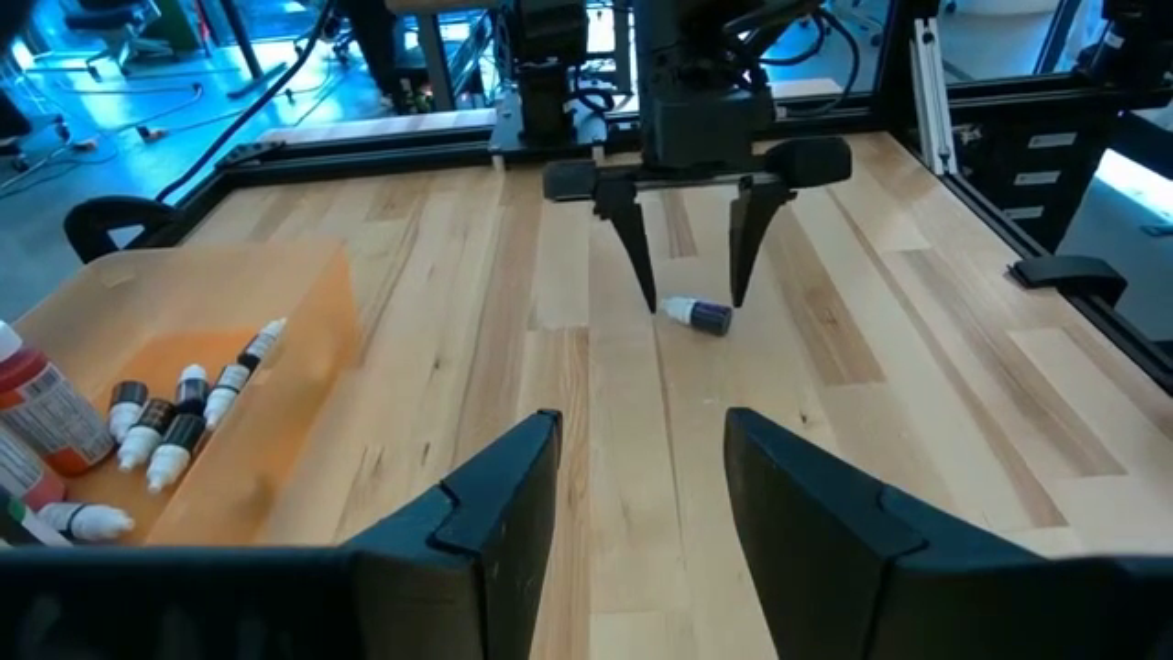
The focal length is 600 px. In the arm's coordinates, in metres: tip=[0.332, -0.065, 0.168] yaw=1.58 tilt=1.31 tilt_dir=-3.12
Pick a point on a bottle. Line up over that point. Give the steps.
Bottle: pixel (50, 415)
Where the gripper would land: below the image
Error right in the image ≈ -0.316 m
Error up in the image ≈ 0.159 m
Image right, in the arm's axes = (cos(yaw), sin(yaw)) = (cos(1.58), sin(1.58)) = (-0.009, 1.000)
Image up, in the arm's axes = (-sin(yaw), cos(yaw)) = (-1.000, -0.009)
Move = error right × image right + error up × image up = -0.316 × (-0.009, 1.000) + 0.159 × (-1.000, -0.009) = (-0.156, -0.317) m
New position = tip + move = (0.332, -0.065) + (-0.156, -0.317) = (0.176, -0.382) m
Length of the move = √((-0.156)² + (-0.317)²) = 0.353 m
Lined up already (within 0.02 m)? 0.353 ≥ 0.02, so no
